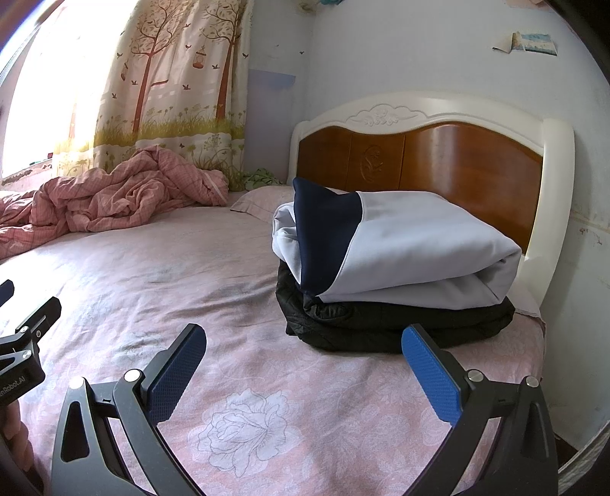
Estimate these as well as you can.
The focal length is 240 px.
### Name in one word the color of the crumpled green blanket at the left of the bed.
Pink

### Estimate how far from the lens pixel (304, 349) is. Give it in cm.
Pixel (304, 349) lies at roughly 23.7 centimeters from the camera.

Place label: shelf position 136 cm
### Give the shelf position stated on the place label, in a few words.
136 cm

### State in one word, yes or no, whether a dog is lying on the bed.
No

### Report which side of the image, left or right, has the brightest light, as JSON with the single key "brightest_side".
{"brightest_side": "left"}

